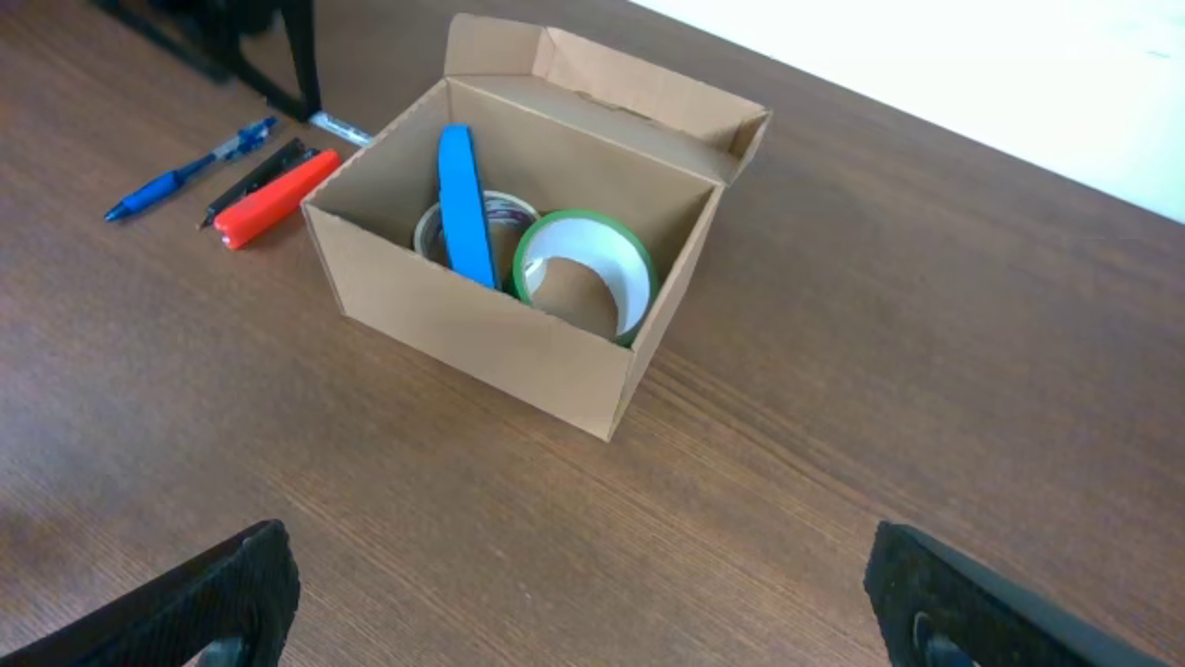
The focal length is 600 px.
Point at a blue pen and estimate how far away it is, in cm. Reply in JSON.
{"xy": [249, 139], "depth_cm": 47.0}
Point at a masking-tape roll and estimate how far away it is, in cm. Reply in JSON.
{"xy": [574, 234], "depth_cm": 37.6}
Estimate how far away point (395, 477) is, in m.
0.34
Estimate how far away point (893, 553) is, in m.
0.09
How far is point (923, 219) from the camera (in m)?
0.50
